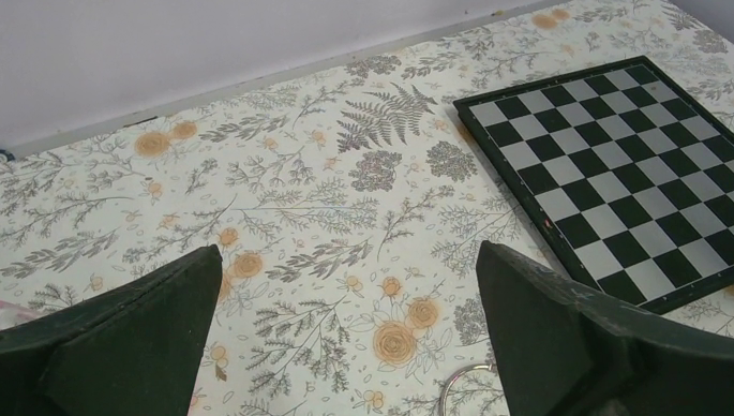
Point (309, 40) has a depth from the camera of 24.4 inches.
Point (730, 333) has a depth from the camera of 17.9 inches.
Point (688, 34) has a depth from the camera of 29.1 inches.
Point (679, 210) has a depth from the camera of 20.0 inches.
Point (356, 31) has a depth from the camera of 25.6 inches.
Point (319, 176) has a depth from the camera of 20.6 inches.
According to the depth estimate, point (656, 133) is 22.6 inches from the camera.
